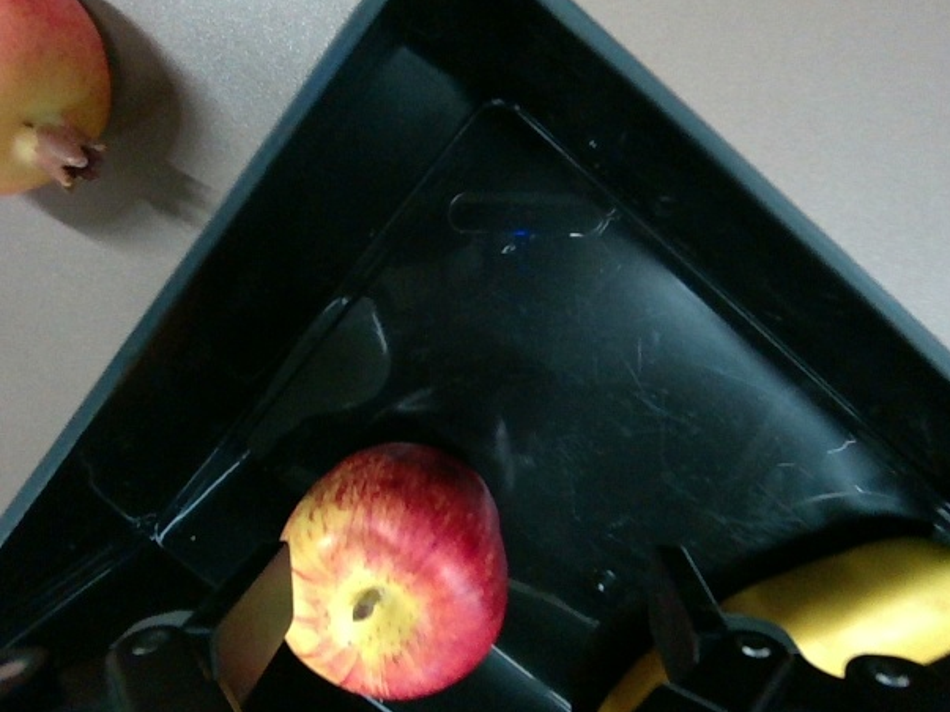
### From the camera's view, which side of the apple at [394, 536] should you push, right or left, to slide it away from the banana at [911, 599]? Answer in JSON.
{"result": "right"}

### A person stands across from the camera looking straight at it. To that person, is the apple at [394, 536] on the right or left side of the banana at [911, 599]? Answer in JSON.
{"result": "right"}

